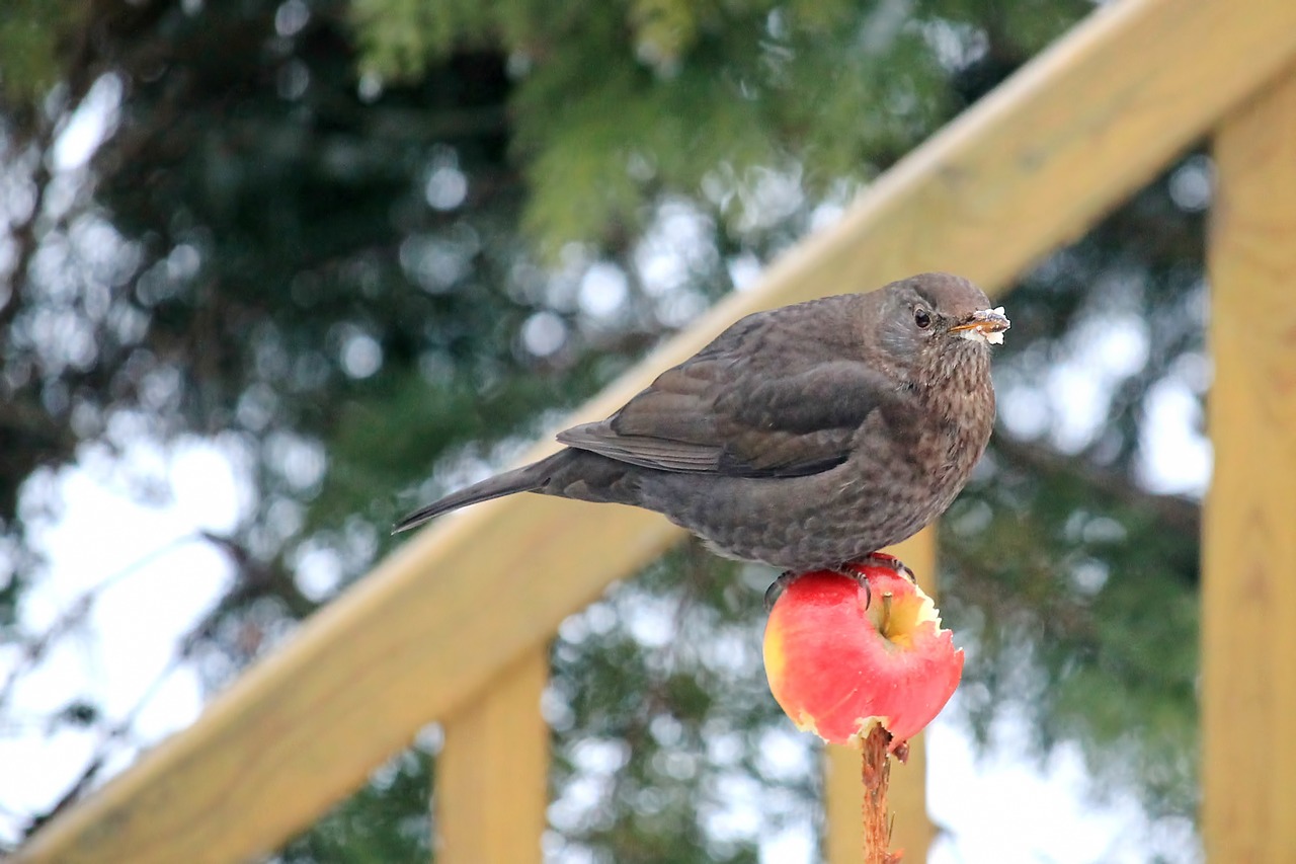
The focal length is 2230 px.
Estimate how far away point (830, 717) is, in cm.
77.3
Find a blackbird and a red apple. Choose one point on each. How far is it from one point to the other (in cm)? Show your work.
Blackbird: pixel (794, 428), depth ~ 81.3 cm
Red apple: pixel (859, 655), depth ~ 77.2 cm
Gap across the image ~ 8.1 cm
Depth gap = 81.3 - 77.2 = 4.1 cm
Total distance = sqrt(gap across the image**2 + depth gap**2) = sqrt(8.1**2 + 4.1**2) = 9.1 cm
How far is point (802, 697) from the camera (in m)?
0.769
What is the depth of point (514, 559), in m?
1.200
